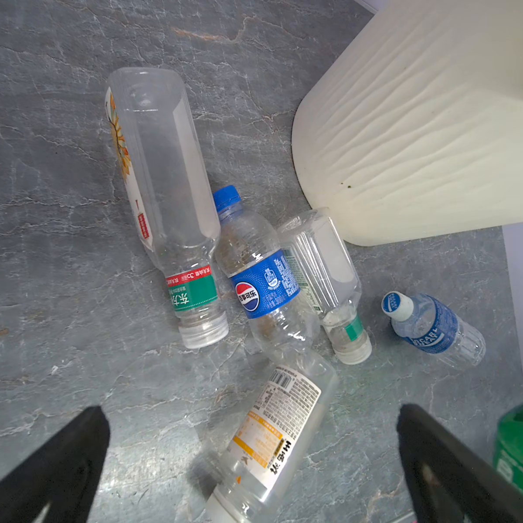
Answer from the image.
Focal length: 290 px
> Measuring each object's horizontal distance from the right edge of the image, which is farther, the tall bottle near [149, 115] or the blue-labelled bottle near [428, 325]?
The tall bottle.
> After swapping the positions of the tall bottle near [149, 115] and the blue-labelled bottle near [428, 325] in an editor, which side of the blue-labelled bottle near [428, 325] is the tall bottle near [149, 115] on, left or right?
Right.
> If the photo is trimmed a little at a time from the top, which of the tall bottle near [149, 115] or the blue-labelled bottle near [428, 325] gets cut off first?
The tall bottle.
